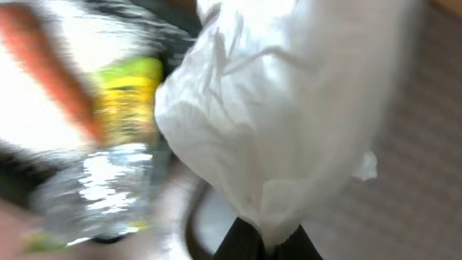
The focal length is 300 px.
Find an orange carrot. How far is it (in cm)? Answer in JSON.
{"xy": [13, 18], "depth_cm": 23.8}
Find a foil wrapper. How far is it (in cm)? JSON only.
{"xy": [92, 201], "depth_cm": 21.7}
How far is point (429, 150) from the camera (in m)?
0.275
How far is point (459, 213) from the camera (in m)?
0.283
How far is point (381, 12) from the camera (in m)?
0.264
